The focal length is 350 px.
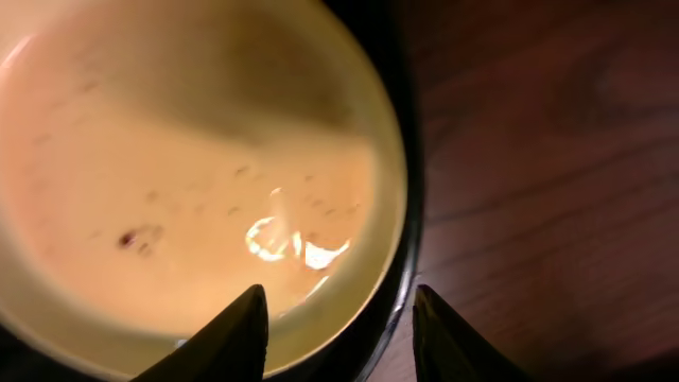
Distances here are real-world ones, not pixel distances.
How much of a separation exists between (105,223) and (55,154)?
0.035 metres

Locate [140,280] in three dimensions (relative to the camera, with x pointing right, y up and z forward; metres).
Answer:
(-0.093, -0.043, 0.163)

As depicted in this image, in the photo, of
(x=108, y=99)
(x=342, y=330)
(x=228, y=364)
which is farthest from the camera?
(x=342, y=330)

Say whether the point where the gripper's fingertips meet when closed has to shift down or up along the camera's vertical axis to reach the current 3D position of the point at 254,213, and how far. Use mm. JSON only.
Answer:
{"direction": "up", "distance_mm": 24}

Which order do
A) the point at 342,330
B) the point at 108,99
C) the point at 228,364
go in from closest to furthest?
the point at 228,364 < the point at 108,99 < the point at 342,330

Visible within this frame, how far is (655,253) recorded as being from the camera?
0.596ft

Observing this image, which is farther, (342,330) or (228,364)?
(342,330)

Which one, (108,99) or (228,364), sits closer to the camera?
(228,364)

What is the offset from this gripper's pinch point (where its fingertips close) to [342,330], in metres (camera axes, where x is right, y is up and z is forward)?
(0.003, -0.035, 0.076)

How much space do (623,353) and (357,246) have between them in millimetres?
174

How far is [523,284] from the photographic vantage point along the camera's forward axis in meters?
0.183

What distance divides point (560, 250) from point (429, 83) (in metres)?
0.113

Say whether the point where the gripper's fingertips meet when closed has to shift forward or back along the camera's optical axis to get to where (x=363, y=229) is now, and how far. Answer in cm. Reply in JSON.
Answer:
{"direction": "forward", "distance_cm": 7.0}

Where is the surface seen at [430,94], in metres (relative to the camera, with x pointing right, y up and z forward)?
(0.042, 0.042, 0.153)

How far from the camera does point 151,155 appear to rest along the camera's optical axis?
0.149 meters

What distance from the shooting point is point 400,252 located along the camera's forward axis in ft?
0.552

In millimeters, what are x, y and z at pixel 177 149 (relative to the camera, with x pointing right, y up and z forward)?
(-69, 18, 149)

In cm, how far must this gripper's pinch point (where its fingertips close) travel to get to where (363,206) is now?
7.3

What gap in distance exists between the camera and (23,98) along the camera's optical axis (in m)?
0.140

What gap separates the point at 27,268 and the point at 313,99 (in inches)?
6.01

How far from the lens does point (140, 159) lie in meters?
0.150

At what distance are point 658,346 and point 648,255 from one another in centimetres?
6.2

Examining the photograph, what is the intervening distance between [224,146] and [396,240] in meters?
0.090

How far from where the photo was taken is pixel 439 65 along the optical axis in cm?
15.0

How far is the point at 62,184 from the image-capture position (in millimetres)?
150

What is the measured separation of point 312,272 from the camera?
0.168m

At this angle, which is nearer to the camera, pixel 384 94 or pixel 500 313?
pixel 384 94
